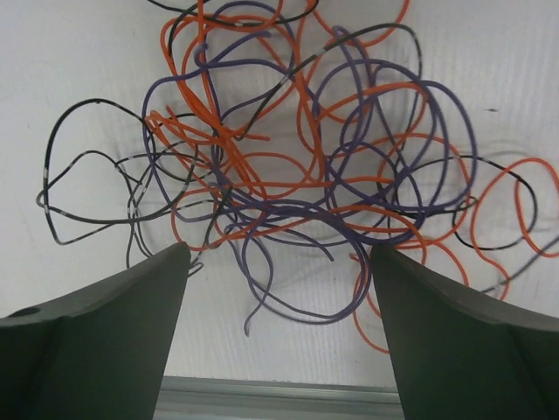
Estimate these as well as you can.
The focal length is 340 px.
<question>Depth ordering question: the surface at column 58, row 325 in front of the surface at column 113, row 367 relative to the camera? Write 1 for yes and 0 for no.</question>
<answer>1</answer>
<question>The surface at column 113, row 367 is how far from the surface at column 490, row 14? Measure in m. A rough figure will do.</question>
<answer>About 0.20 m apart.</answer>
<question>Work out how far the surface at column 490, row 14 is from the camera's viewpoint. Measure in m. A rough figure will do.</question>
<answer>Maybe 0.16 m.</answer>
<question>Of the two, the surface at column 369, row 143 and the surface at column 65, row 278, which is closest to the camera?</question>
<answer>The surface at column 369, row 143 is the nearer one.</answer>
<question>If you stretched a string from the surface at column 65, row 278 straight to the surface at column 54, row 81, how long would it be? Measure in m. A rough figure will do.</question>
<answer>It's about 0.14 m.</answer>
